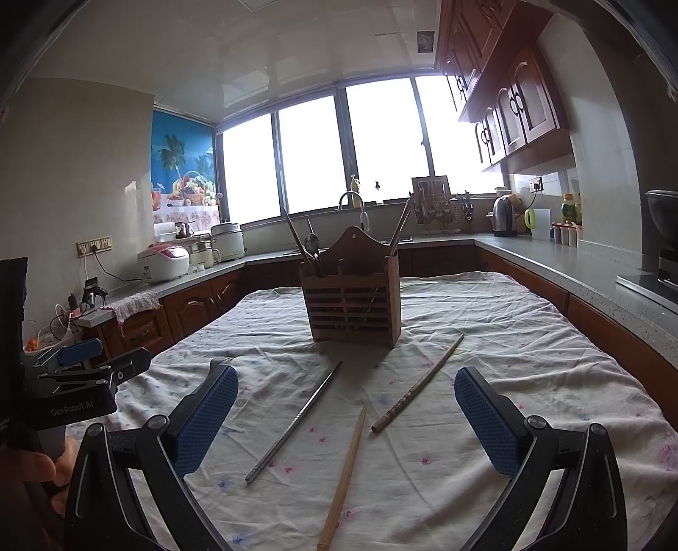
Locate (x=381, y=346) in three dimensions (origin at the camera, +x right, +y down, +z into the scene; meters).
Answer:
(0.057, 0.086, 0.396)

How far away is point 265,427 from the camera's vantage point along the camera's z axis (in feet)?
0.79

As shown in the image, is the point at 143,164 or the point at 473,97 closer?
the point at 473,97

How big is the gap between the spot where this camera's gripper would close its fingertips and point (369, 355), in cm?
25.5

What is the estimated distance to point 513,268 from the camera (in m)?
0.75

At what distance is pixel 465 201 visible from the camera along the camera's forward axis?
1.56 m

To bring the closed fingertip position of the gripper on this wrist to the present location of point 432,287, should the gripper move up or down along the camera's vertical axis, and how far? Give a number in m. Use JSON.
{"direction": "up", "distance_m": 0.045}

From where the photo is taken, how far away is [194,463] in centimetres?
6.3

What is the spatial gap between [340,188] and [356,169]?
0.717ft

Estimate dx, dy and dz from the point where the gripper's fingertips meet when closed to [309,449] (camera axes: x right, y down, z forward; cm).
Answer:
(-3.4, 11.0, 7.9)

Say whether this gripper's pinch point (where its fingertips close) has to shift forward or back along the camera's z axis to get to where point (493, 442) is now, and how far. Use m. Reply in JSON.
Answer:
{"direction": "back", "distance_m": 0.061}

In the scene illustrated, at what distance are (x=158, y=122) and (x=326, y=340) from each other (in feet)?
7.62

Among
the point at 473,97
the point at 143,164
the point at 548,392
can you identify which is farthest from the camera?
the point at 143,164

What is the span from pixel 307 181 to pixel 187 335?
1661 mm

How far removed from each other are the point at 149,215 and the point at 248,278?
0.90 metres

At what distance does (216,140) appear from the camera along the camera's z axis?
2.17 meters

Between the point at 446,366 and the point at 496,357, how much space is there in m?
0.07

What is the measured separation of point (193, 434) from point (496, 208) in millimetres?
1612

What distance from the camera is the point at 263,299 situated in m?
0.77

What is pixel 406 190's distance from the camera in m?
1.97

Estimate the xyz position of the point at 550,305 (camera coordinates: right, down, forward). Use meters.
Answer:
(0.421, 0.030, 0.412)

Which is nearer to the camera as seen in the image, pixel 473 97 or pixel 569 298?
pixel 569 298

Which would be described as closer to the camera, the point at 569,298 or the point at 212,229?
the point at 569,298

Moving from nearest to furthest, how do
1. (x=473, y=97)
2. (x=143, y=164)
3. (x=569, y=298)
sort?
1. (x=569, y=298)
2. (x=473, y=97)
3. (x=143, y=164)

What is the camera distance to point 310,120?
201.5 centimetres

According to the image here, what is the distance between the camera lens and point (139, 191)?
1.29 m

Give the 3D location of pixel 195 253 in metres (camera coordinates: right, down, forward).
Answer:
(-1.014, -0.256, 1.559)
